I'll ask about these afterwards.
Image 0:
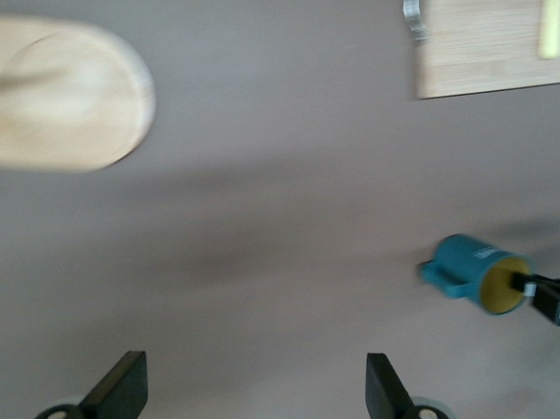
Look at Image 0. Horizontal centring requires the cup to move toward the left.
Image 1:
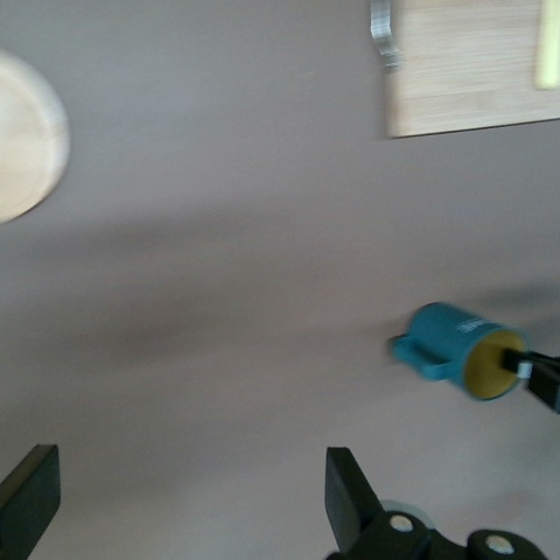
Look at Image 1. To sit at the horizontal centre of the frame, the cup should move left.
